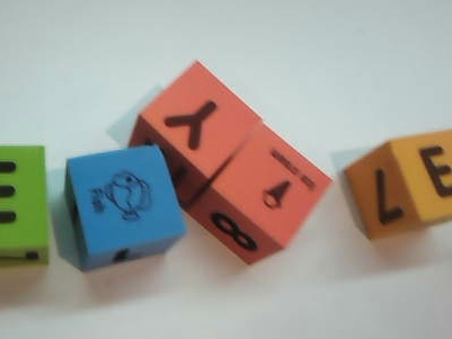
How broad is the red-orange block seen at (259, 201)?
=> About 6.7 centimeters.
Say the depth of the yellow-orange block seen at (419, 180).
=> About 29.3 centimeters.
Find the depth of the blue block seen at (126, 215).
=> About 25.2 centimeters.
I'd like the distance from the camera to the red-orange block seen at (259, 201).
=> About 26.8 centimeters.
